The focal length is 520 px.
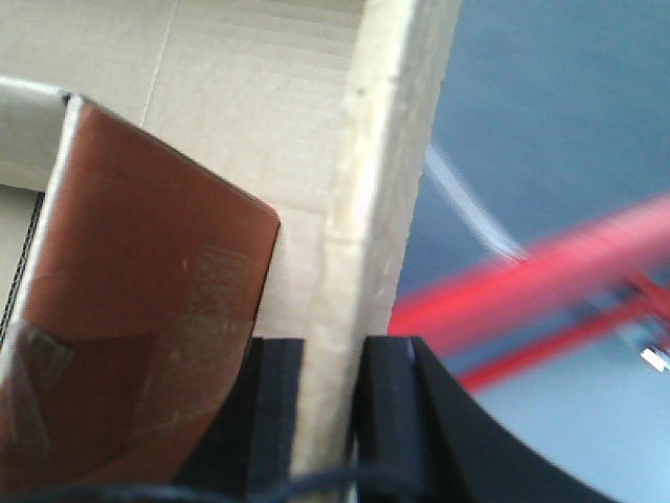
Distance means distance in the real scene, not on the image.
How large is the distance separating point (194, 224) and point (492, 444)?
0.382 feet

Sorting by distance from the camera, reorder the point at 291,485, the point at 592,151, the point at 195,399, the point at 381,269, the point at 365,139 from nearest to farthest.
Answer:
the point at 291,485
the point at 365,139
the point at 381,269
the point at 195,399
the point at 592,151

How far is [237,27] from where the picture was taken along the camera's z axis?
0.296m

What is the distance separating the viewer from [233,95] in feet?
0.916

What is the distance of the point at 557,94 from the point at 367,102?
648 millimetres

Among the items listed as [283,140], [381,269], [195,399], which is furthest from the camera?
[283,140]

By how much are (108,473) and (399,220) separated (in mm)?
105

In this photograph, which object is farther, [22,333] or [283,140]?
[283,140]

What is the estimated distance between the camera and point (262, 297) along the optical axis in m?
0.258

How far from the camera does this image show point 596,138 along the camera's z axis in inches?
24.88

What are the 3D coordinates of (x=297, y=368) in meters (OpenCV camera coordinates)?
(-0.007, 0.024, 0.094)

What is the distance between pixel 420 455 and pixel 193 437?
13.9 cm

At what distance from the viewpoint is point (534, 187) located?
24.29 inches

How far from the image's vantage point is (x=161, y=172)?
0.460 ft

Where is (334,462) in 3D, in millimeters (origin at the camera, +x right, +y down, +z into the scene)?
(0, 38, 86)

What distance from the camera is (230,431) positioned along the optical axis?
0.267 feet

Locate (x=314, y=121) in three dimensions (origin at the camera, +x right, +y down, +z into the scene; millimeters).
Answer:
(-11, -61, 276)

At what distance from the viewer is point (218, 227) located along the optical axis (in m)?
0.180

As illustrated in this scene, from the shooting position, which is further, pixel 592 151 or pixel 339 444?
pixel 592 151

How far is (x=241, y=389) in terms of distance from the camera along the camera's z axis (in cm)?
9.2

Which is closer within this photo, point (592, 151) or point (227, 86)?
point (227, 86)

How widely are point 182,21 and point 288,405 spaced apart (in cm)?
27.6

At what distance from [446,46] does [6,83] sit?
131mm
